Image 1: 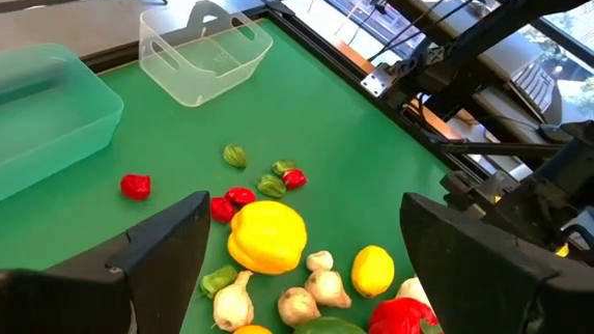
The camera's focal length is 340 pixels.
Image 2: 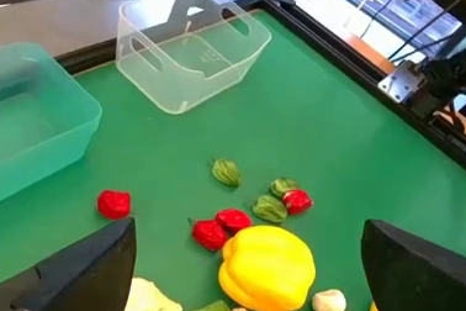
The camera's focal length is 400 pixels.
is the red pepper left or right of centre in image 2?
left

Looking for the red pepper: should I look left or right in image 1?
left

